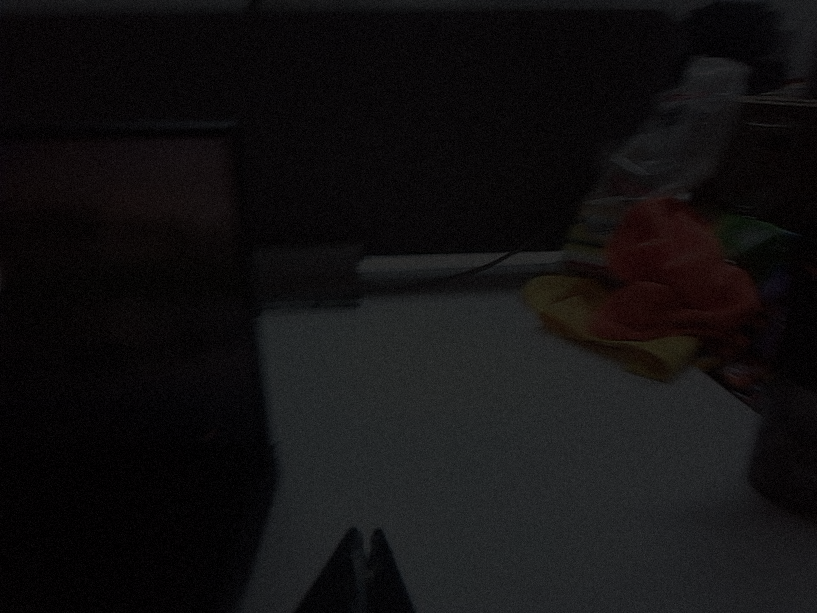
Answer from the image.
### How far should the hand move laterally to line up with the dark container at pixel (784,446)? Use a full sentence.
Relative to the jaws, the side-to-side position of the dark container at pixel (784,446) is 26.0 cm to the right.

